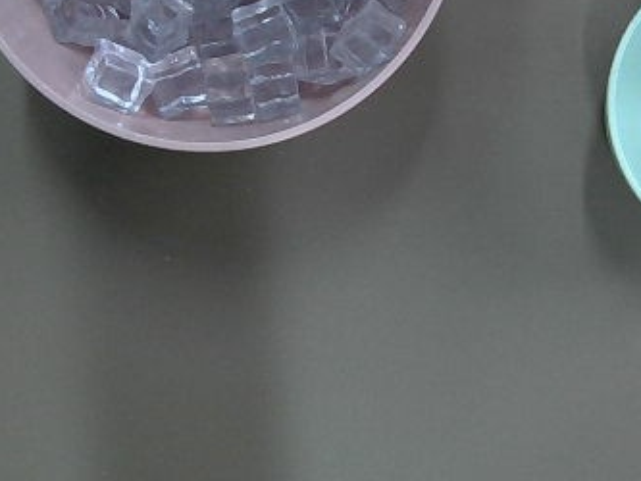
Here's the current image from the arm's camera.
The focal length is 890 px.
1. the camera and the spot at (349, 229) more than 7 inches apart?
Yes.
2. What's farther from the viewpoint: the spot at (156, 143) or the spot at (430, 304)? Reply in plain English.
The spot at (430, 304) is farther.
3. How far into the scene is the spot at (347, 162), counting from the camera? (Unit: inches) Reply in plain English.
I'd say 17 inches.
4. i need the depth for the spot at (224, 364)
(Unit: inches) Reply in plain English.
Looks like 17 inches.
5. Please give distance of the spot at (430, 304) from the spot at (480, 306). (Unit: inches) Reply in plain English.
Around 1 inch, point to point.
